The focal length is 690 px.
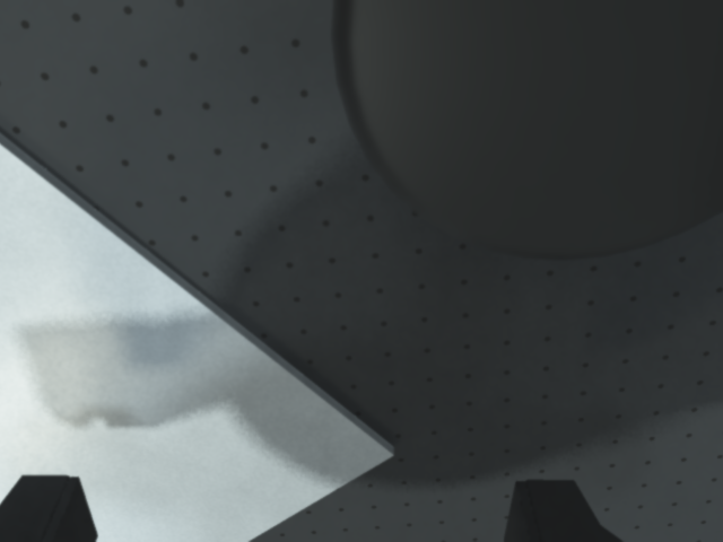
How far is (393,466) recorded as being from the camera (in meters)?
0.16

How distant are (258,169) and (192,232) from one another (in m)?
0.02

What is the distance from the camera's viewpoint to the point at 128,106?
0.11 m

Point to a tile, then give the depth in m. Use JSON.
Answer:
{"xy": [72, 369], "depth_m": 0.141}

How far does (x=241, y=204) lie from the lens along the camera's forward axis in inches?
4.85

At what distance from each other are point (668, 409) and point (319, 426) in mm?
77

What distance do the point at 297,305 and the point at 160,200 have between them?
0.109 feet

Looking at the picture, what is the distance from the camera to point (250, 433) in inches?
5.99

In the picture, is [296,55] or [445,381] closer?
[296,55]

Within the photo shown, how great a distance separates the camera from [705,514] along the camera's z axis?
0.17 m

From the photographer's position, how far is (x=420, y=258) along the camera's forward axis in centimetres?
13.0

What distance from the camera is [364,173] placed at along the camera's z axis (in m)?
0.12

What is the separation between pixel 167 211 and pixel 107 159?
0.53 inches

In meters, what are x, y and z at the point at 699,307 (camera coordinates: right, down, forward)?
(0.067, 0.007, 0.138)

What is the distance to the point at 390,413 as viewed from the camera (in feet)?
0.50

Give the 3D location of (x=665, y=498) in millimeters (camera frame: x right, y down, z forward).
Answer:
(74, 56, 171)
